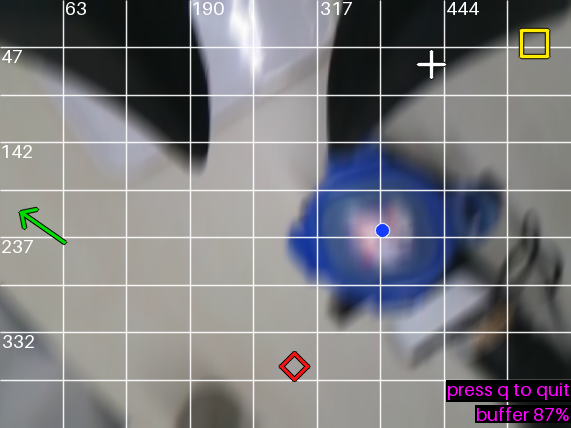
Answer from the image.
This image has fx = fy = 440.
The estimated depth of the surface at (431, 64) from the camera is 0.070 m.
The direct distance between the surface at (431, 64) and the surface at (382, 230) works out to 0.208 m.
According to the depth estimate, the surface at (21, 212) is 0.497 m from the camera.
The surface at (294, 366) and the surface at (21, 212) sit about 0.357 m from each other.
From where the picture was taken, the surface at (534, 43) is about 0.387 m away.
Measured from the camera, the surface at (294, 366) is 0.520 m away.
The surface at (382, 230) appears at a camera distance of 0.273 m.
